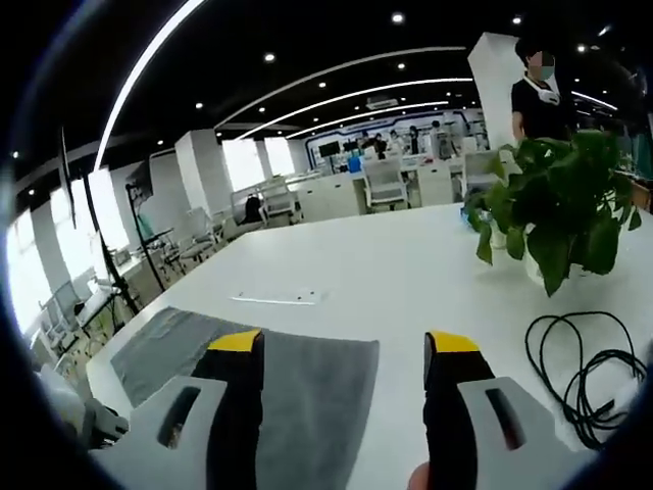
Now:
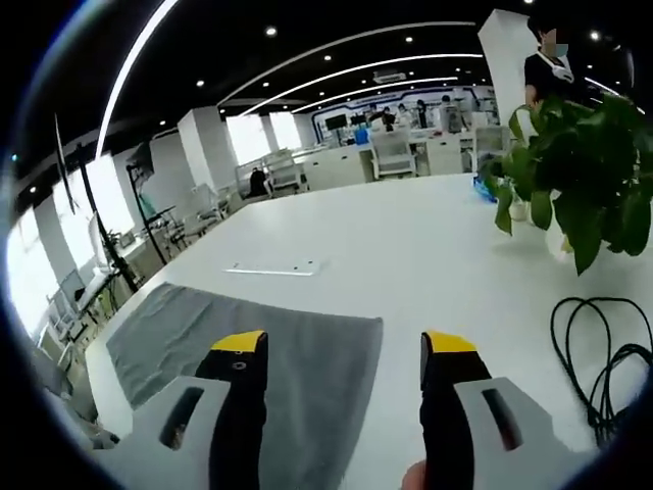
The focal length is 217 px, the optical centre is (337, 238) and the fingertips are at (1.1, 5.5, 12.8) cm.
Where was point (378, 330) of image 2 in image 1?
[375, 351]
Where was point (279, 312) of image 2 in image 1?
[285, 337]
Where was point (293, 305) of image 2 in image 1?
[298, 331]
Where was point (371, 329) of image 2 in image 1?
[369, 350]
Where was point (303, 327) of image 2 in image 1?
[309, 349]
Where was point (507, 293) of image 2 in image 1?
[487, 316]
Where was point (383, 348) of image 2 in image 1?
[379, 367]
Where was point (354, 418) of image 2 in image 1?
[356, 429]
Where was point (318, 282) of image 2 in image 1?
[320, 310]
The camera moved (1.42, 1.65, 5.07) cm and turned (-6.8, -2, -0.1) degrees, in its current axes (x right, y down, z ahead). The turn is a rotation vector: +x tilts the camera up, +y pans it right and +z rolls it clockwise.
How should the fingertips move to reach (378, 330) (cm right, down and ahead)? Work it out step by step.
Same point in image 1: (375, 351)
Lens distortion: too large to triangulate
Depth by eye ≈ 26.3 cm
Right of the camera ≈ 5.4 cm
Down from the camera ≈ 12.0 cm
From the fingertips = (right, down, depth) - fingertips = (5.4, 12.0, 26.3) - (1.1, 5.5, 12.8) = (4.3, 6.5, 13.5) cm
Between the fingers? no
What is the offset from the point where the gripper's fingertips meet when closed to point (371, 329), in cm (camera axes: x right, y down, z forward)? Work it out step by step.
Same point in image 1: (369, 350)
Lens distortion: small
Without the rotation = (369, 350) rotated by (6.8, 2, 0.1) degrees = (375, 320)
Disparity in y = 320 - 329 = -9 px, too small to triangulate
Depth by eye ≈ 26.8 cm
Right of the camera ≈ 4.5 cm
Down from the camera ≈ 12.0 cm
From the fingertips = (right, down, depth) - fingertips = (4.5, 12.0, 26.8) - (1.1, 5.5, 12.8) = (3.4, 6.5, 14.0) cm
Between the fingers? no
